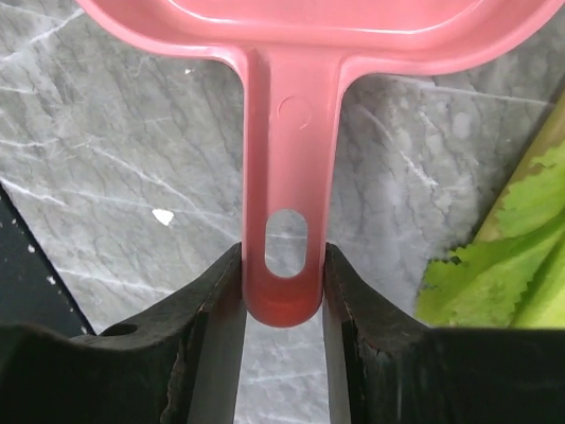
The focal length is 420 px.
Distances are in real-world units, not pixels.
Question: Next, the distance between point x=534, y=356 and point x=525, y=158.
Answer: 5.5 inches

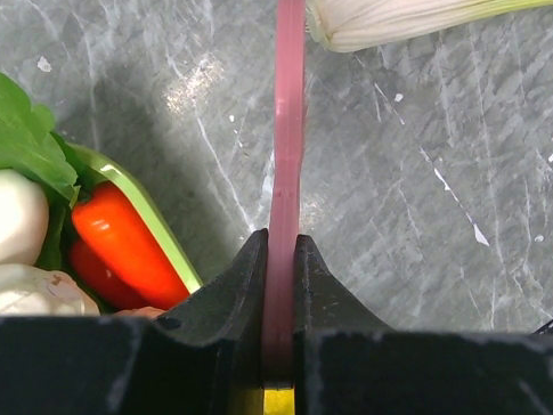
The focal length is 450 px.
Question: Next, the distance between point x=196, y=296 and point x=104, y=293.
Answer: 10.0 inches

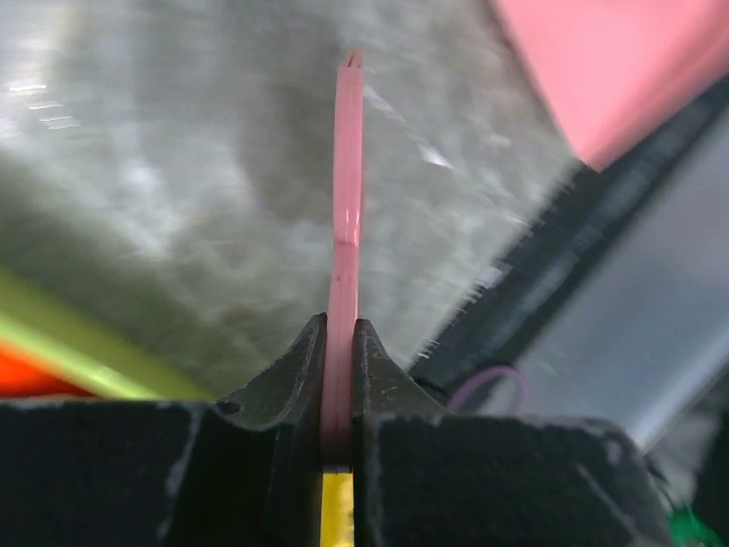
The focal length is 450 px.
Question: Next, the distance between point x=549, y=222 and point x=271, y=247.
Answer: 9.4 inches

